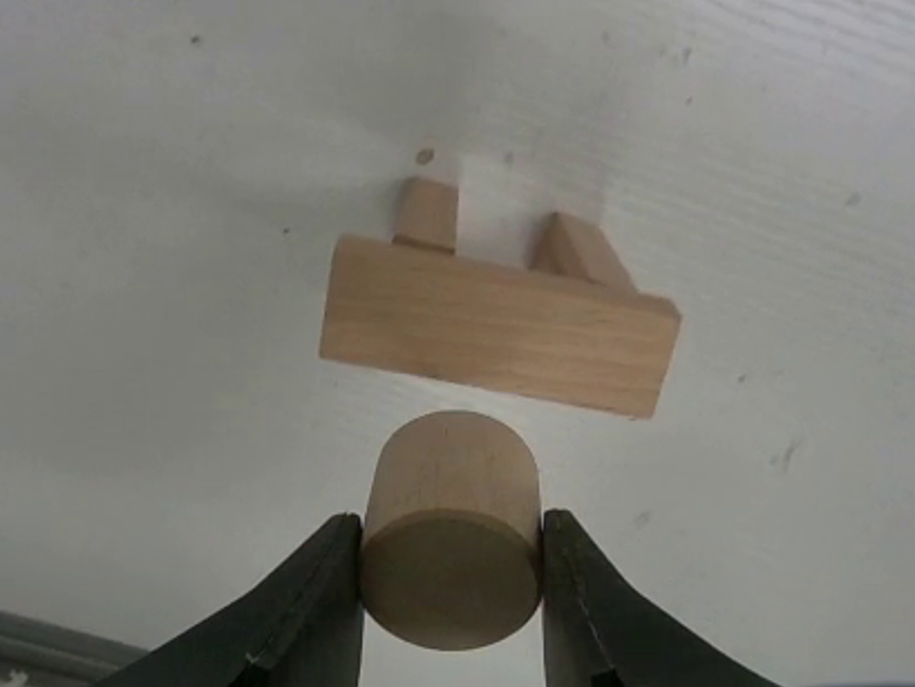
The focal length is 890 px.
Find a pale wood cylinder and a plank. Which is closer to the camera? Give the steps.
Pale wood cylinder: at (453, 509), depth ≈ 13.5 cm
Plank: at (408, 309), depth ≈ 18.6 cm
Comparison: 13.5 < 18.6
Closer: pale wood cylinder
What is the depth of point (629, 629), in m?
0.092
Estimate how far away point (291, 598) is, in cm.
10.3
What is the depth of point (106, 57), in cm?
24.5
